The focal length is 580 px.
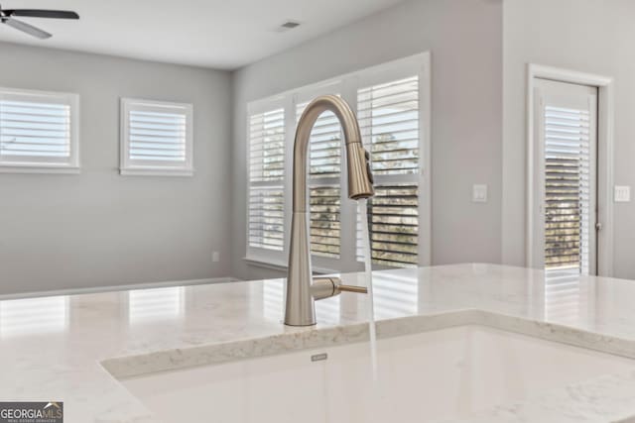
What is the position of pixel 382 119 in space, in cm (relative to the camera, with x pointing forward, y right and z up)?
(466, 52, 74)

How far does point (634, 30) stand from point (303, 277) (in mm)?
4539

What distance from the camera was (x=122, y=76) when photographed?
6.43 meters

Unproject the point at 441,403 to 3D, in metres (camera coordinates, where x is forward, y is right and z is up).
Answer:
(1.11, 0.24, -0.37)

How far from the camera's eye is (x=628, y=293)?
1.43 m

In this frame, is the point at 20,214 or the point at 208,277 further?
the point at 208,277

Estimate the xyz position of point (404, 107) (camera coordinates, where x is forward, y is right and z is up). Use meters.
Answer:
(4.48, 0.67, 0.81)

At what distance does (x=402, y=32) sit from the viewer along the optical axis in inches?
179

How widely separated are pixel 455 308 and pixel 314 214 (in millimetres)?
4327

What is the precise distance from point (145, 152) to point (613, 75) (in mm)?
4734

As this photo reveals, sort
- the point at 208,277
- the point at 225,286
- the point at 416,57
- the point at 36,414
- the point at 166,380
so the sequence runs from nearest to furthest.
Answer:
the point at 36,414
the point at 166,380
the point at 225,286
the point at 416,57
the point at 208,277

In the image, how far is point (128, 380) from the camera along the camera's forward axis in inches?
34.2

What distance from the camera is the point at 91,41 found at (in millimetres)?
5742

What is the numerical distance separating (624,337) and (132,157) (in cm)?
611

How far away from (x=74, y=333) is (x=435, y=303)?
2.43ft

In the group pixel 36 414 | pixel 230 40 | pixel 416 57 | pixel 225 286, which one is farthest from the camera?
pixel 230 40

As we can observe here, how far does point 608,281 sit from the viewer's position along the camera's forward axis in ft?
5.36

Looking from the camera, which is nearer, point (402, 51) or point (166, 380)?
point (166, 380)

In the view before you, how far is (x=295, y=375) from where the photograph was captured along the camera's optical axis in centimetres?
100

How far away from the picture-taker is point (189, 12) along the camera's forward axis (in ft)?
15.9

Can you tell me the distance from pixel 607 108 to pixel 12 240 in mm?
5608

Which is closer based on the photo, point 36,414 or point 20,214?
point 36,414

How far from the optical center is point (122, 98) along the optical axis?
641 centimetres
